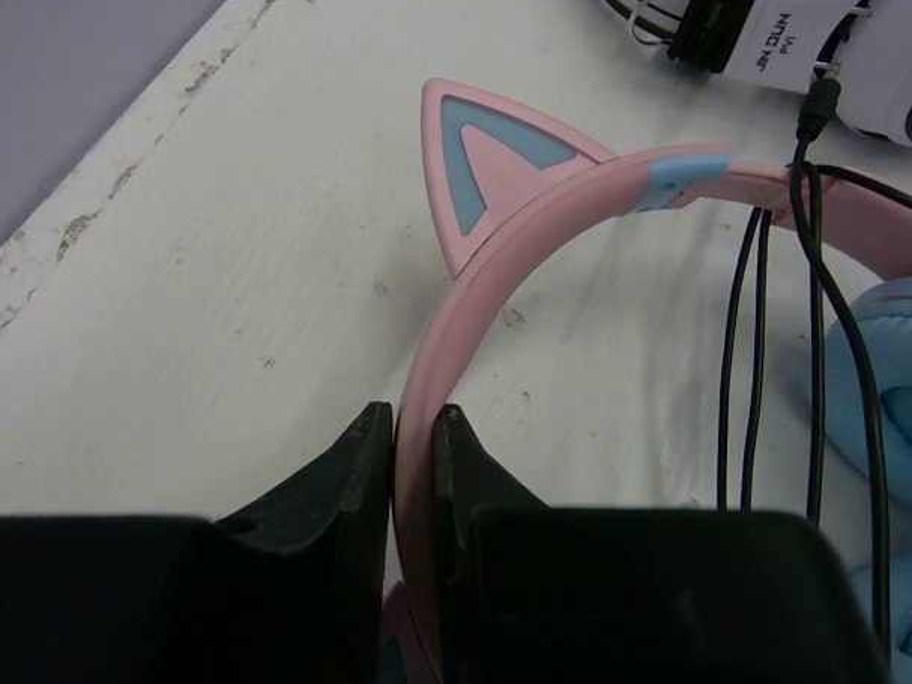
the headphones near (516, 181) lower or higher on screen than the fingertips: Higher.
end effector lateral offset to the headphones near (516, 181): Right: 1 in.
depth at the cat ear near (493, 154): 6 in.
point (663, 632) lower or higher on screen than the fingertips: Lower.
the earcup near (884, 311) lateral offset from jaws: Right: 5 in.
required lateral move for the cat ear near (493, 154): Right.
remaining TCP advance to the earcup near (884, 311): 1 in.
